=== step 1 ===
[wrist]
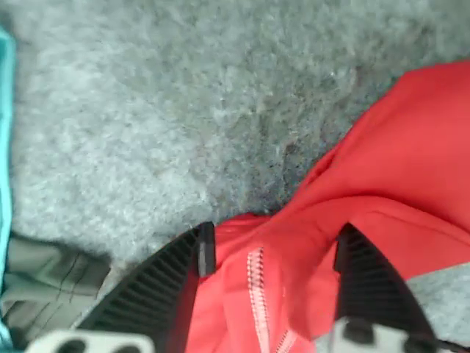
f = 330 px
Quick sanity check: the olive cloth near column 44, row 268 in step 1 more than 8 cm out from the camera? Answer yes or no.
yes
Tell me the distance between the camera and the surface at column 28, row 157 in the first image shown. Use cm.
14.8 cm
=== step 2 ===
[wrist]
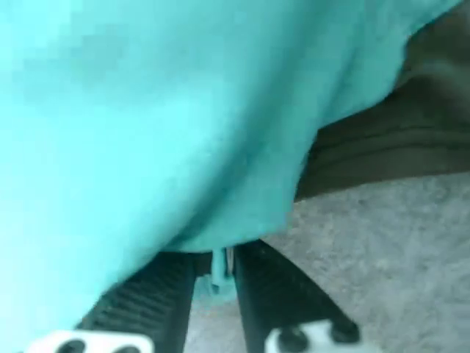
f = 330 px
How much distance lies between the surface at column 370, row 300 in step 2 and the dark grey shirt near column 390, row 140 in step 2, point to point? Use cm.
8.4 cm
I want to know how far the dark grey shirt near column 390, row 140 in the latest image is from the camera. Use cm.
11.2 cm
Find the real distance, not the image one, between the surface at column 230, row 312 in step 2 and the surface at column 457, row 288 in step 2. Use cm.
10.8 cm
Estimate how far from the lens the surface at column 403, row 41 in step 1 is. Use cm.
13.8 cm
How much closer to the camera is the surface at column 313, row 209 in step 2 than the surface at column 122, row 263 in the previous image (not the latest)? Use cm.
4.8 cm
